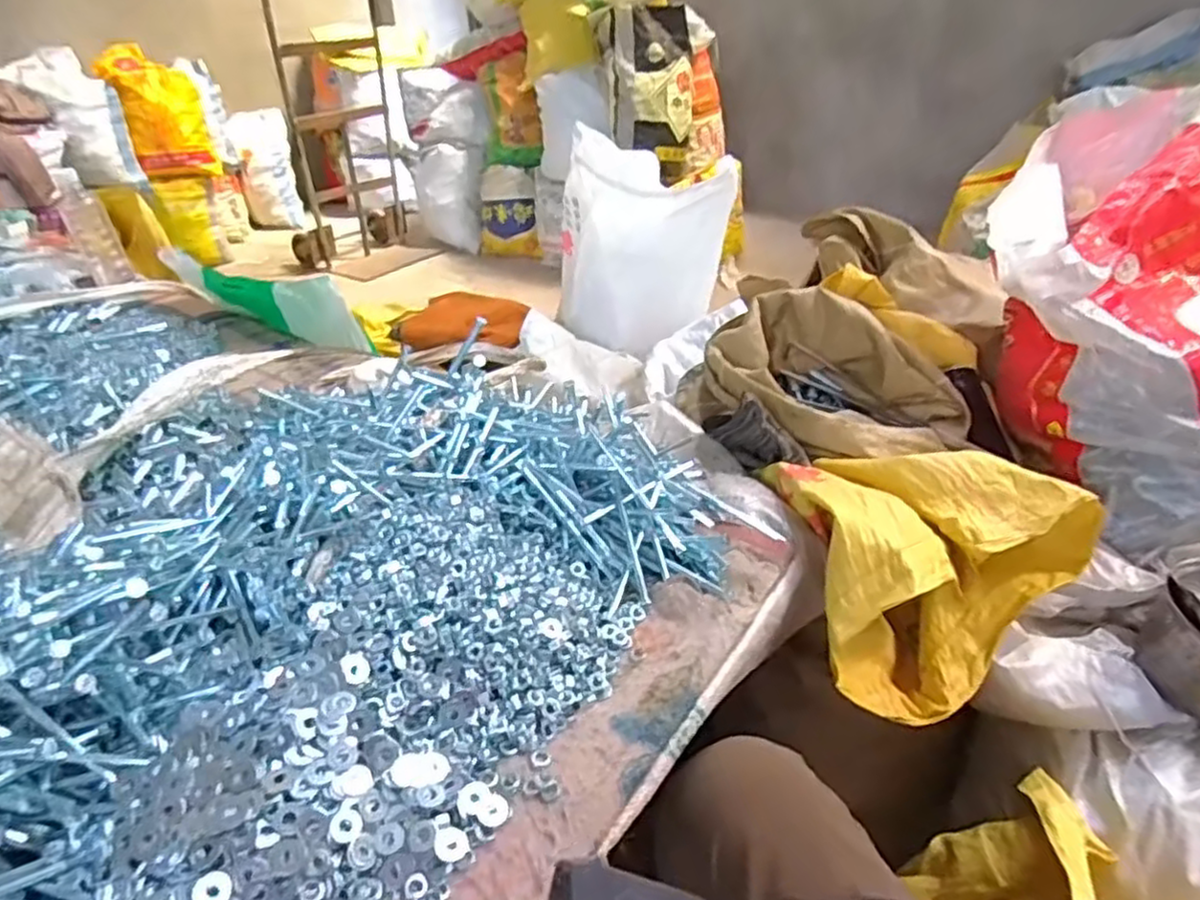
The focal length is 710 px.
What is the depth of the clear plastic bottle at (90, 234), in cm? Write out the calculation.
Edges: (57, 169), (118, 284)
Real size ≈ 22.8 cm
Apparent size = √((118 − 57)² + (284 − 169)²) = 130 px
Distance = focal length × real size ÷ apparent size = 710 × 22.8 ÷ 130 = 124.5 cm
